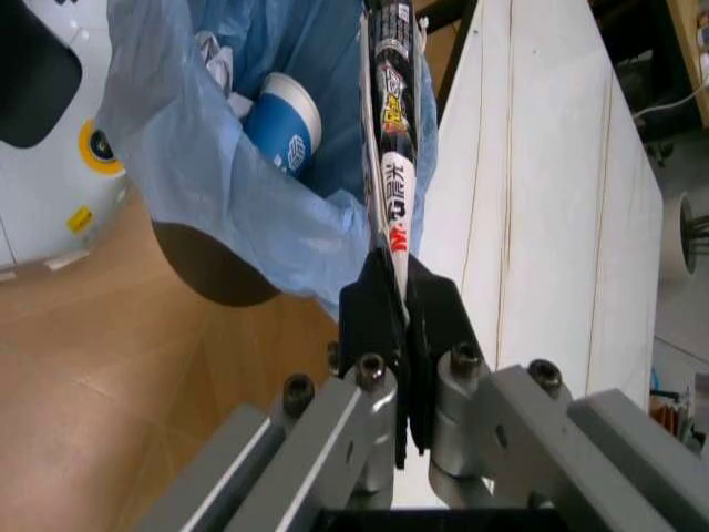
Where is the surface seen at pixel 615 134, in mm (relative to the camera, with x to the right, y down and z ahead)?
(569, -214, 767)

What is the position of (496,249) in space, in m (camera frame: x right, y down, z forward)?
(0.194, -0.017, 0.481)

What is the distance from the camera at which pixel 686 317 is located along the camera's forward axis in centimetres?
210.9

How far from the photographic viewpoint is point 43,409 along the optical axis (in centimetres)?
76.5

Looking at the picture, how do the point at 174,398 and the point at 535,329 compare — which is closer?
the point at 535,329

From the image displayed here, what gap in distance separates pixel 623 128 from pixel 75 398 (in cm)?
132.1

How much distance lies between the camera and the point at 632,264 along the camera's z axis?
0.79 meters

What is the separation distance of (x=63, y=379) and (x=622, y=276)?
48.62 inches

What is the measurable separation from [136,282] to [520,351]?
86.4 cm

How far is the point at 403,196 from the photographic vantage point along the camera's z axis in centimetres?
13.4

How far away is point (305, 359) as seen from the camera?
112.6 centimetres

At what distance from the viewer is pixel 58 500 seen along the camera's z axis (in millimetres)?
769

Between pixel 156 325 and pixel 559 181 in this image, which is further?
pixel 156 325

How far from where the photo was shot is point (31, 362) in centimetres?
75.9

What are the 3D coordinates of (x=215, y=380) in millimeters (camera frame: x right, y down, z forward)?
(-378, 235, 971)

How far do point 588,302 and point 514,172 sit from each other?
276mm

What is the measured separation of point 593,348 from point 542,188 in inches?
10.27

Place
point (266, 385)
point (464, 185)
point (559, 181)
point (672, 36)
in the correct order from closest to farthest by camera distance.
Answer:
point (464, 185), point (559, 181), point (266, 385), point (672, 36)

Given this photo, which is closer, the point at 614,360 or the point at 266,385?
the point at 614,360

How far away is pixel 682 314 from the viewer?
2.13 meters

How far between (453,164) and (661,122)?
1738 millimetres

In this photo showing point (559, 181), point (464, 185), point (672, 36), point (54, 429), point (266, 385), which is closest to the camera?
point (464, 185)

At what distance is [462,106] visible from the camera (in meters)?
0.46
